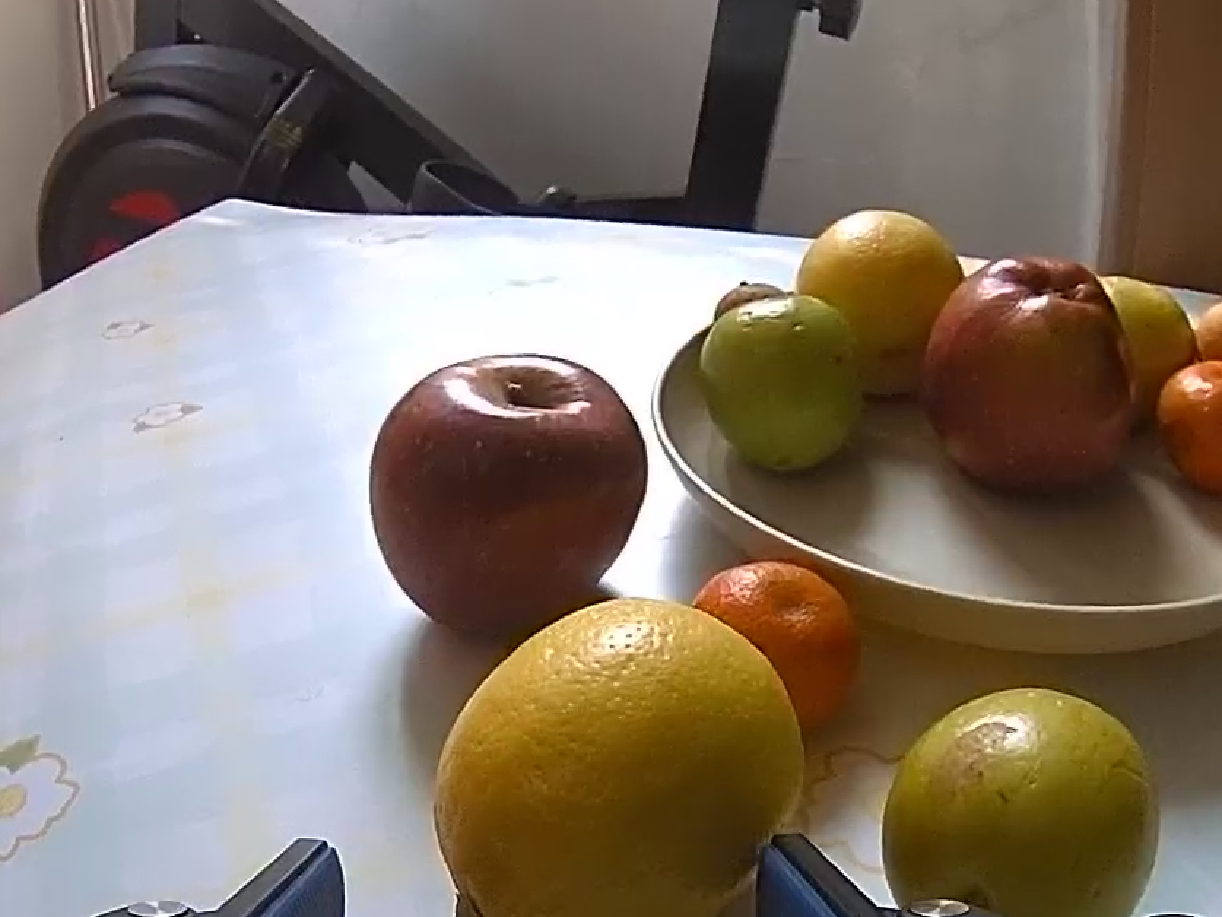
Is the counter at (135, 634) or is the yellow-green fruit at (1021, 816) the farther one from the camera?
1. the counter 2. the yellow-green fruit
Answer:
1.
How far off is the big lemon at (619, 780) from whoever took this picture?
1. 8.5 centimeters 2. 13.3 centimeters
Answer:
2.
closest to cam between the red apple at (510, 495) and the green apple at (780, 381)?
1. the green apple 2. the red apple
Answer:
2.
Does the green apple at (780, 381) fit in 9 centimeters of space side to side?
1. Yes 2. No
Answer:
1.
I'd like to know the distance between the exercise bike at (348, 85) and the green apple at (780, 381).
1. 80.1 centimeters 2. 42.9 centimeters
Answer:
1.
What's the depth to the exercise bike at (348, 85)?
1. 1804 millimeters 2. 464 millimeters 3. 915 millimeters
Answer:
3.
